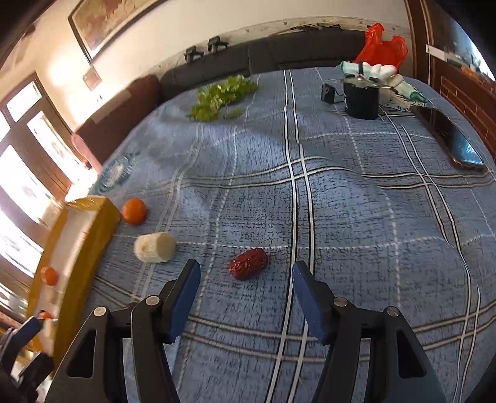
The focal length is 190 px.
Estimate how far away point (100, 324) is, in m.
0.052
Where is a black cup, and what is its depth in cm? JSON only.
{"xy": [361, 99], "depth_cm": 19.0}
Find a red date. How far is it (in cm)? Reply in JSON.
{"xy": [248, 264], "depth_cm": 13.4}
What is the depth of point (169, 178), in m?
0.250
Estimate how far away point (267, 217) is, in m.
0.165
